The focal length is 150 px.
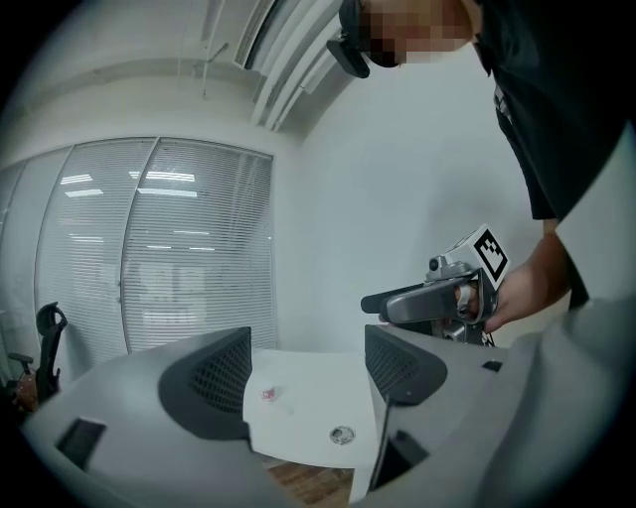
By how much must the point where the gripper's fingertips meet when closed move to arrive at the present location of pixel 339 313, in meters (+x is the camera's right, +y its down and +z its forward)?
(0.130, 0.321, 0.794)

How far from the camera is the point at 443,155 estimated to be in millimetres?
411

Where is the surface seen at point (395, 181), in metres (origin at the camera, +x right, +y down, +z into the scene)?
(0.364, -0.344, 0.619)

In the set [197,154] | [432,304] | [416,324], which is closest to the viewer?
[432,304]

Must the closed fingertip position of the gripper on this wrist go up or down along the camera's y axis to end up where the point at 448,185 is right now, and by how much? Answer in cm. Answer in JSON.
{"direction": "up", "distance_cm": 30.6}

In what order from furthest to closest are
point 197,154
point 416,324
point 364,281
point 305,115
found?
point 305,115 > point 197,154 > point 364,281 > point 416,324

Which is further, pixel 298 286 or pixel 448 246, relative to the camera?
pixel 298 286

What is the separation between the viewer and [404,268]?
0.58 meters

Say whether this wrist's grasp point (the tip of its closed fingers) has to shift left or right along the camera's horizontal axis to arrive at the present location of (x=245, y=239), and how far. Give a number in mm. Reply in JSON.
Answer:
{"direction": "left", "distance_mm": 550}

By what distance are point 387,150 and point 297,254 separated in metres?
0.97

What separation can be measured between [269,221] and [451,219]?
1.17m

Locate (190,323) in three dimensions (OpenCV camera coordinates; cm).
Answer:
(-84.2, 46.5, 76.2)

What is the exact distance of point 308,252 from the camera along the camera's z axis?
1219 millimetres

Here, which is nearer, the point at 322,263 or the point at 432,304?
the point at 432,304

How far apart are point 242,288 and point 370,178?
1.09m

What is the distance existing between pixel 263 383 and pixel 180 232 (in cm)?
105.4

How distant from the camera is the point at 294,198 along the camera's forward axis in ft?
4.39

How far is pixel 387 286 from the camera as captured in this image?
0.64 meters

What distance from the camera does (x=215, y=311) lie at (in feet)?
2.85

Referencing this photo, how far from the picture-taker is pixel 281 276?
114.7 centimetres

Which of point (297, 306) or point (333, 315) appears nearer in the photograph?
point (333, 315)

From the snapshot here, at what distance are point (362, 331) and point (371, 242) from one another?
48.0 centimetres

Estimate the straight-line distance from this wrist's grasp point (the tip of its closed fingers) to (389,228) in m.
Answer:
0.65

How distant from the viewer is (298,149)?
1.48m

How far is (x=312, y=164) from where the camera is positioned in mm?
1257

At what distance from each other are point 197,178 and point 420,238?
4.931 feet

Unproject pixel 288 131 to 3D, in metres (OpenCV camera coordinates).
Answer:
(-0.339, -1.447, 1.459)
